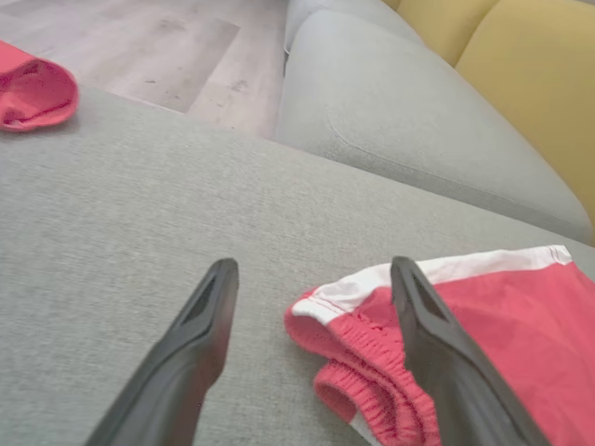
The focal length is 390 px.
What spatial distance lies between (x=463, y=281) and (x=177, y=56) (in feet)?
4.98

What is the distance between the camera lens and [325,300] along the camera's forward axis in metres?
0.20

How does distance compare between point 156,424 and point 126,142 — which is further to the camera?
point 126,142

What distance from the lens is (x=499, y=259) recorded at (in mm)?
288

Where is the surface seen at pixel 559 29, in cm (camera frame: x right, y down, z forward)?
(69.4, -51.6, 100.9)

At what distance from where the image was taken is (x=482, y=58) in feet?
4.38

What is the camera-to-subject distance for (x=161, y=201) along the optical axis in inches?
10.42

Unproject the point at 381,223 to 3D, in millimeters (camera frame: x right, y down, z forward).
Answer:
(71, 0, 332)

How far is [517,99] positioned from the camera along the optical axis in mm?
1082

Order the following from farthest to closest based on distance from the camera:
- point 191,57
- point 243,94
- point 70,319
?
point 191,57
point 243,94
point 70,319

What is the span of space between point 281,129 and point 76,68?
0.74 m

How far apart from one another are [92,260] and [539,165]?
0.82 m

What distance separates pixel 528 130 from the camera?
3.275ft

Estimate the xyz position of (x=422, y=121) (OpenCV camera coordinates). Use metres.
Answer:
(0.216, -0.174, 0.673)

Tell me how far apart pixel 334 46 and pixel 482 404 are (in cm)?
101.3

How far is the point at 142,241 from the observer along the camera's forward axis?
0.23 meters

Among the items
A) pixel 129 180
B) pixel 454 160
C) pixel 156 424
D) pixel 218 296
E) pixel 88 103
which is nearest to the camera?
pixel 156 424

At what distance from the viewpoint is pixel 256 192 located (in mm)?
308

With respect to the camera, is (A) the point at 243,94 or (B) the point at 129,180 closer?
(B) the point at 129,180

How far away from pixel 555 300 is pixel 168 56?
4.995ft

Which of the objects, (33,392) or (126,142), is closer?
(33,392)

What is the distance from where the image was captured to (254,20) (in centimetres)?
235.6

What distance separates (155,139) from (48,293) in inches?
6.87
